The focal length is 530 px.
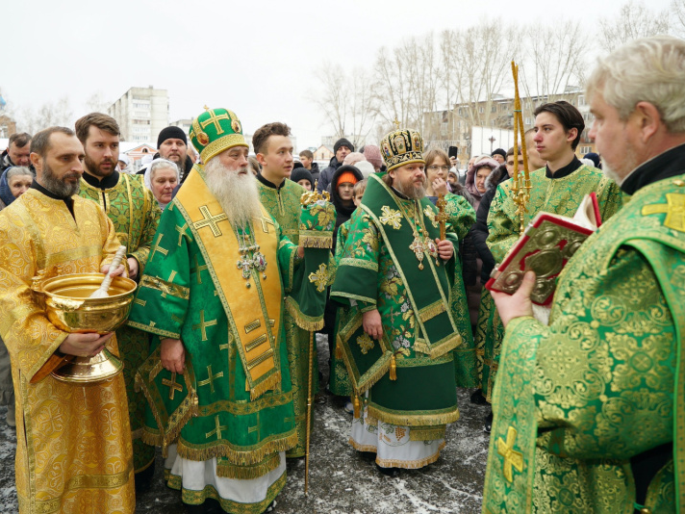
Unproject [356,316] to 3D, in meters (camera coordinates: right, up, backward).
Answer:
(0.10, -0.44, -3.88)

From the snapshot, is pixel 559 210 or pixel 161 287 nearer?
pixel 161 287

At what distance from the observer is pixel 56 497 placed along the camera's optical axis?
2637 millimetres

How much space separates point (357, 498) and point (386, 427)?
53 centimetres

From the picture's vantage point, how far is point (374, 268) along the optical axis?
12.1 ft

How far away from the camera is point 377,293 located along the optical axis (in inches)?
149

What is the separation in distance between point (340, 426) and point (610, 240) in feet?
12.0

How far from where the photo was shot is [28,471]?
102 inches

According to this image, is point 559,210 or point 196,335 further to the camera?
point 559,210

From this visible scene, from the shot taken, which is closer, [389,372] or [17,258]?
[17,258]

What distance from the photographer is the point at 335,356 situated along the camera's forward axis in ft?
15.9

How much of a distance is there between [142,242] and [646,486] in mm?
3234

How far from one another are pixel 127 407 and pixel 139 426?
0.48 meters

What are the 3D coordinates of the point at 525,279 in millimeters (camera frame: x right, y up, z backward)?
(582, -72, -1676)

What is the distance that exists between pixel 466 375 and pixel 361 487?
165cm

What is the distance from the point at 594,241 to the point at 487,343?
337 centimetres

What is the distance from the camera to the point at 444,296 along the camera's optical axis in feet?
12.6

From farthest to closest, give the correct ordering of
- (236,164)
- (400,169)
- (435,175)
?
(435,175) → (400,169) → (236,164)

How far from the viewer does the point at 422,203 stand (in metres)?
4.14

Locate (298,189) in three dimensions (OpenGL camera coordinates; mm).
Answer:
(-413, 638, -4946)

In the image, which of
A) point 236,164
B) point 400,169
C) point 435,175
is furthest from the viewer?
point 435,175

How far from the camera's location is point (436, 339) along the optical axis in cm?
377

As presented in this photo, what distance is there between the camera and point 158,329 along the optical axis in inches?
113
